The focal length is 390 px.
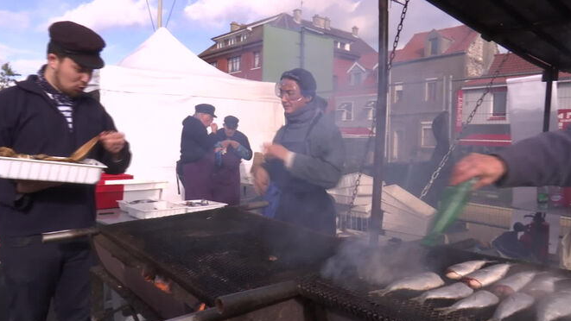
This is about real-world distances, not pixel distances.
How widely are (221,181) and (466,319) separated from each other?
4696 millimetres

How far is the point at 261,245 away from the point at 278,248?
126mm

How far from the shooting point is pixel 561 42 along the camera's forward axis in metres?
3.09

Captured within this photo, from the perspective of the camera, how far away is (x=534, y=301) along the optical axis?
4.52ft

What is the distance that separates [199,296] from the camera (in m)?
1.48

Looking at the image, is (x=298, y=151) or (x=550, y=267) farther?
(x=298, y=151)

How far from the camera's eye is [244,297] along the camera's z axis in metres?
1.23

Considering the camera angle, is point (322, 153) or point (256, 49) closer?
point (322, 153)

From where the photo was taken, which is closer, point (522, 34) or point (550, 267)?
point (550, 267)

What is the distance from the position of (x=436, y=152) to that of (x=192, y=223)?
246 inches

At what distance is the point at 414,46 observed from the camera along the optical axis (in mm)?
32703

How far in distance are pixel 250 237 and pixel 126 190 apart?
8.26ft

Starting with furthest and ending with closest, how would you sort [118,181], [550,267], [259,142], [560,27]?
[259,142] > [118,181] > [560,27] > [550,267]

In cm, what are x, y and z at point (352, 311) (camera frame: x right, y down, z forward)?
(22, 50, 130)

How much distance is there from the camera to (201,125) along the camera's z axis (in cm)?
566

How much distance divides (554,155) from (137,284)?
2.42 m

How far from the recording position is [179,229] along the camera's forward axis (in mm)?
2522

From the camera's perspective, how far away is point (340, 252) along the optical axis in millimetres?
1953

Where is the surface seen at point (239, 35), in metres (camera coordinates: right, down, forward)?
(-2.03, -5.53, 17.38)

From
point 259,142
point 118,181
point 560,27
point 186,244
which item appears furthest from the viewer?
point 259,142

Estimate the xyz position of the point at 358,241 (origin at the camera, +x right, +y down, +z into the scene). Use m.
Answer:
(0.39, 0.44, 2.13)

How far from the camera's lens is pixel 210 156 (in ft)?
18.5

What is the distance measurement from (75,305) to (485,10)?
324 cm
